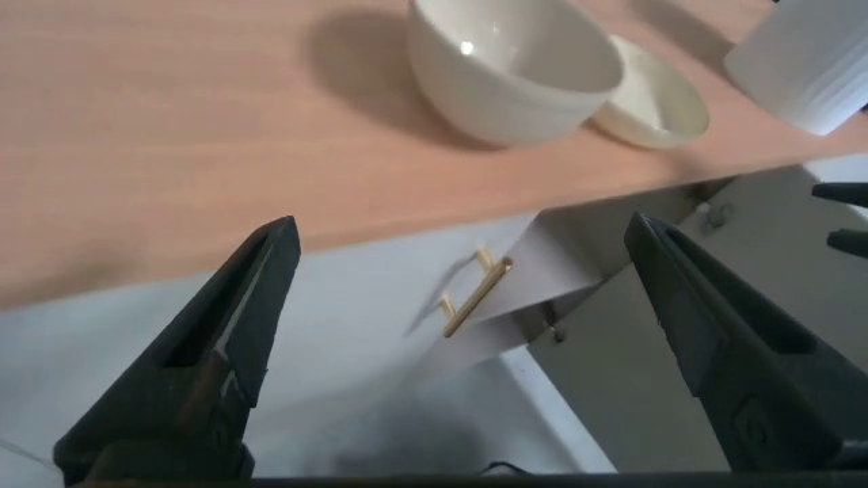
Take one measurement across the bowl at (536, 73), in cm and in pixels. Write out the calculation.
Actual size ≈ 13.3 cm
Opposite edges: (415, 73), (621, 73)
Apparent size = 621 − 415 = 206 px
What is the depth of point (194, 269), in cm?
17.7
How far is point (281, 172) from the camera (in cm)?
22.1
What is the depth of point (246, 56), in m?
0.270
